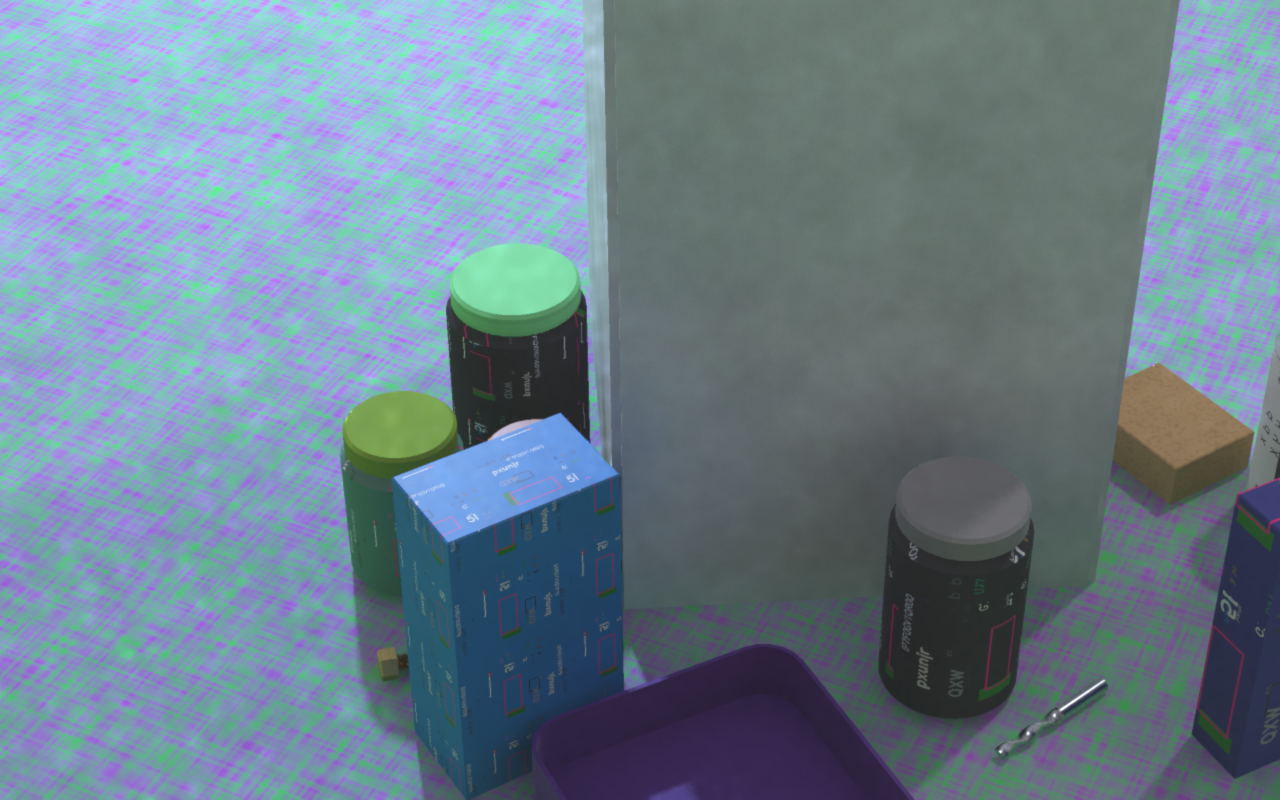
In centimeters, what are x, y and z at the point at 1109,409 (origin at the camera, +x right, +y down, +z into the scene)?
(25.0, 0.5, 129.7)

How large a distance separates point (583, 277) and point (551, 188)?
11.0 centimetres

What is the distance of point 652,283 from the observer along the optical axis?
4.022 ft

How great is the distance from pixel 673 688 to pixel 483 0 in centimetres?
79.9

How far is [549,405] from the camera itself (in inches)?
54.86

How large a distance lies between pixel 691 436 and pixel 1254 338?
1.496ft

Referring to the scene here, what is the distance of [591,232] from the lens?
1.470 m

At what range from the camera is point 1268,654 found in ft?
3.959

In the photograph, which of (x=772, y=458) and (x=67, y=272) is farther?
(x=67, y=272)

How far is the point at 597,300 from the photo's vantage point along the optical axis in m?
1.416

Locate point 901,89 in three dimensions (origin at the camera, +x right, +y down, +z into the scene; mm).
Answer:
(125, -148, 1165)

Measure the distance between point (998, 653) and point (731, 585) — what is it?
166 mm

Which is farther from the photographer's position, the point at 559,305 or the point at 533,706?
the point at 559,305

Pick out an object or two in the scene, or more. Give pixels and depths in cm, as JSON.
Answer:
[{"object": "jar", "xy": [955, 587], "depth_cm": 122.9}]

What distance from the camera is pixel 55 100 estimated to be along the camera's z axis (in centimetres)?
179.6

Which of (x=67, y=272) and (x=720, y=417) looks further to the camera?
(x=67, y=272)

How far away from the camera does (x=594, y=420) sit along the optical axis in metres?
1.496

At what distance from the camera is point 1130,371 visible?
5.020ft
